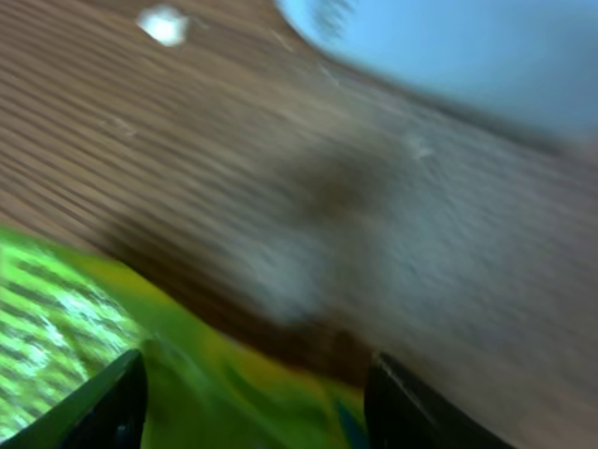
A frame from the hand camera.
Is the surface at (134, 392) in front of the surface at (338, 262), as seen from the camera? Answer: yes
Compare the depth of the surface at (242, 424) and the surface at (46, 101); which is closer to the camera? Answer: the surface at (242, 424)
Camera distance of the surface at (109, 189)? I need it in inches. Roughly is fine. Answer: 5 in
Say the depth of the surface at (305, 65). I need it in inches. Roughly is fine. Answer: 5 in
